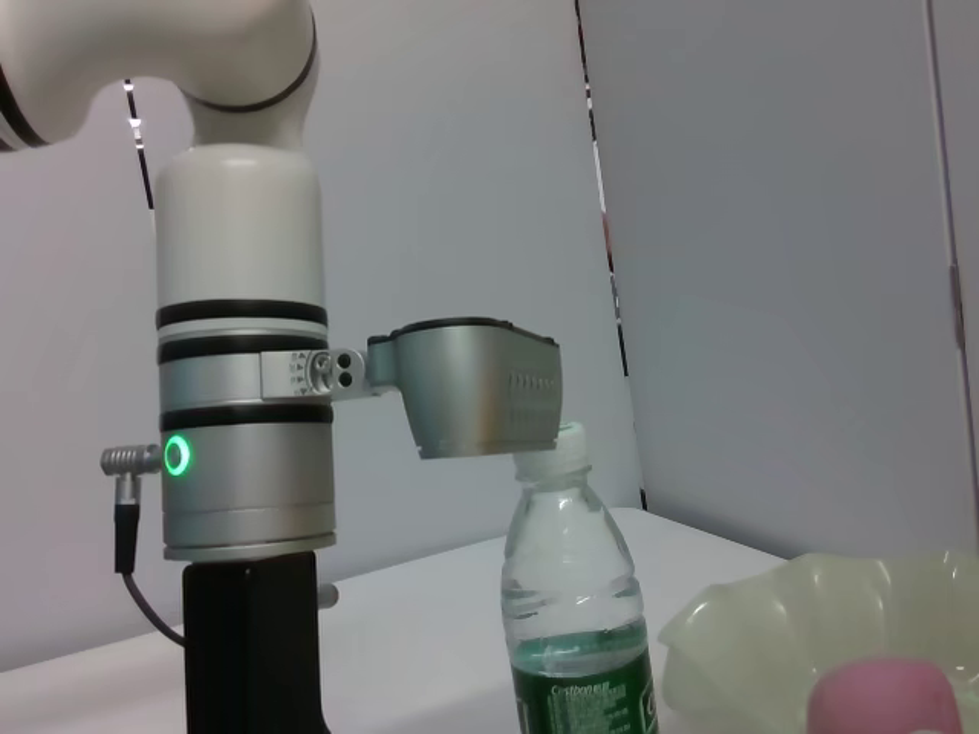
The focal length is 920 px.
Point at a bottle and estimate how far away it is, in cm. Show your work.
Position in the image: (569, 589)
Opposite edges: (502, 594), (634, 575)
Apparent size = sqrt((634 - 502)**2 + (594 - 575)**2) = 133 px
Physical size ~ 5.5 cm
Depth = focal length * physical size / apparent size = 920 * 5.5 / 133 = 38.0 cm
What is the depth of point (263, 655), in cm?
30.4
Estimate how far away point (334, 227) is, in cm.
80.1
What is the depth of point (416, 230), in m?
0.826
